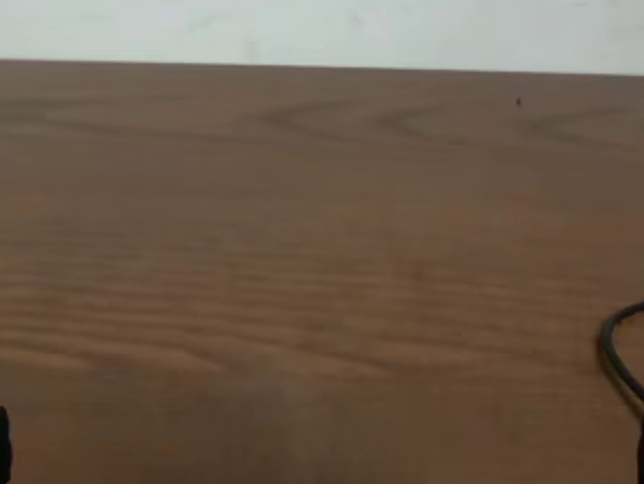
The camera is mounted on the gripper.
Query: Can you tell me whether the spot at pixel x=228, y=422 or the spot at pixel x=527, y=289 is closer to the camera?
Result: The spot at pixel x=228, y=422, it seems.
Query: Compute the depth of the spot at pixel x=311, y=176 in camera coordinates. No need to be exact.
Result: That's 46 cm.
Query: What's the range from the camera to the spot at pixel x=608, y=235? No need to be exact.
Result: I'd say 41 cm.
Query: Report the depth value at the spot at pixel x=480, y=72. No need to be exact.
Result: It's about 60 cm away.
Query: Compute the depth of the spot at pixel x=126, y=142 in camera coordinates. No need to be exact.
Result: Somewhere near 50 cm.
